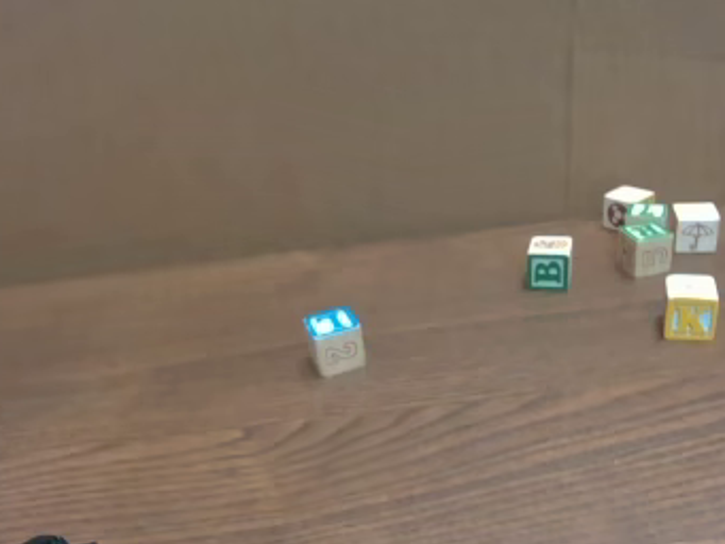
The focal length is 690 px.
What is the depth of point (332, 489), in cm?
35.2
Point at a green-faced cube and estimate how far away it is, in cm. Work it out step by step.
Pixel: (549, 247)
Opposite edges: (549, 236), (549, 290)
Size in the image = 290 − 236 = 54 px
True size ≈ 3.9 cm
Depth = focal length × true size / size in the image = 690 × 3.9 / 54 = 49.8 cm
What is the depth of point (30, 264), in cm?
66.2
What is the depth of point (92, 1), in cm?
54.3
